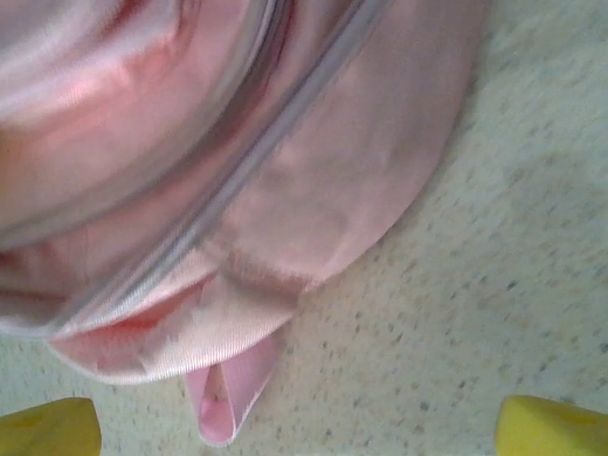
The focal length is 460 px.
Looking through the camera, pixel (118, 211) is about 16cm away.
The range from the camera to pixel (329, 295) is 20cm.
Between pixel (346, 312) and pixel (594, 277), the nearer to the camera turns out to be pixel (594, 277).
The distance between the camera and pixel (550, 387) comes out to 16cm.
The straight-line distance between pixel (248, 450) and pixel (346, 312) is 9cm.
